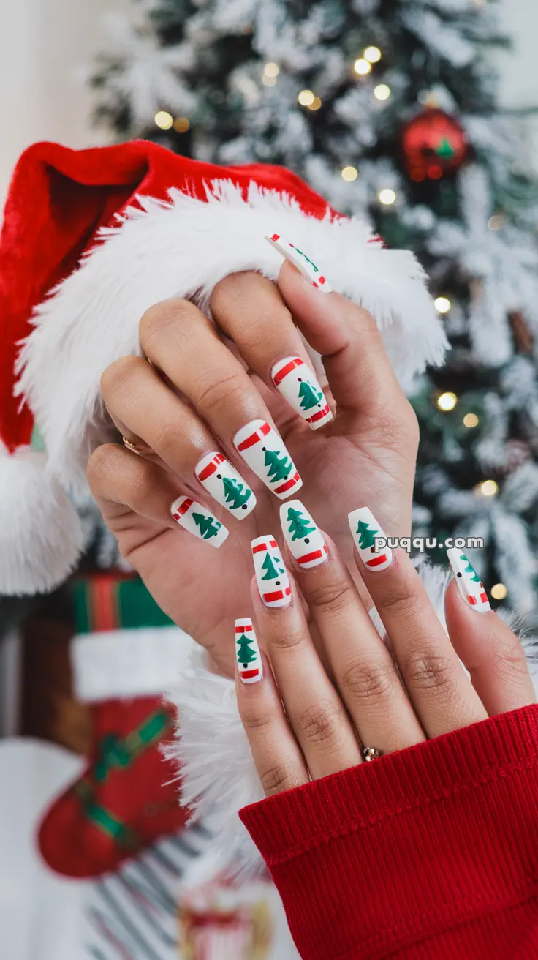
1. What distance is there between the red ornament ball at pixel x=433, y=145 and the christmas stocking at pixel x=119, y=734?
approx. 29.9 inches
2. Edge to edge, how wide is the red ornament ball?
approx. 2.7 inches
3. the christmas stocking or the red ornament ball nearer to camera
the red ornament ball
